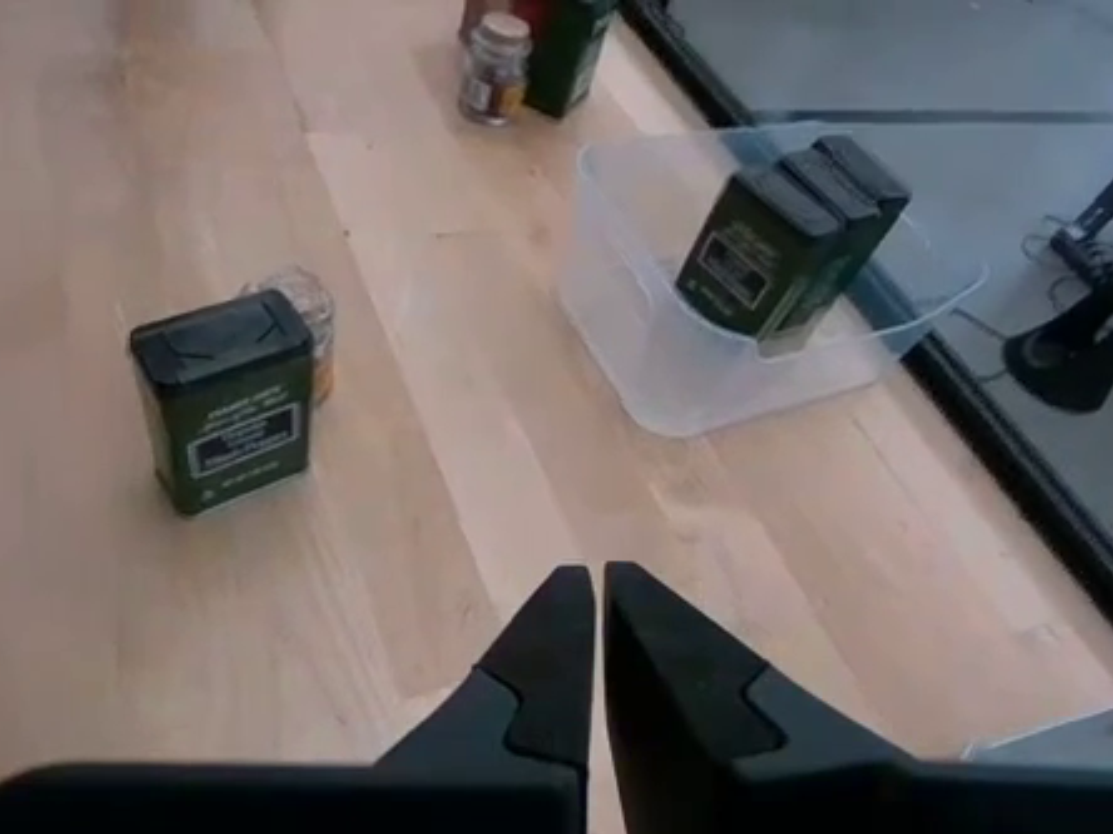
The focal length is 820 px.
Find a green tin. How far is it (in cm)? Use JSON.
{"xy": [224, 354], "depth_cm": 27.4}
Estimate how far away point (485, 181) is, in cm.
50.2
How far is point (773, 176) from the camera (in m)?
0.418
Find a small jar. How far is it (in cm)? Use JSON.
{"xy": [497, 48], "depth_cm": 50.5}
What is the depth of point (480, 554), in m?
0.346
